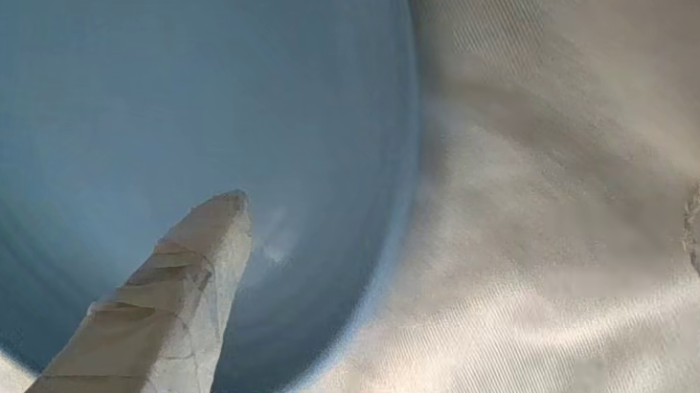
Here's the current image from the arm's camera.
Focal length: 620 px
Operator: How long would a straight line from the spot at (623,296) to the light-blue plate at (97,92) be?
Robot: 15.2 cm.
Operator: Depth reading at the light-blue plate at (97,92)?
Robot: 18.5 cm.
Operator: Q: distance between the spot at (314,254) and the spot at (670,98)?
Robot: 9.7 cm.
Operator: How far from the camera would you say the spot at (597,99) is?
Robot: 12.1 cm.
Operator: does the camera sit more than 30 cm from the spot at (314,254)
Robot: No.
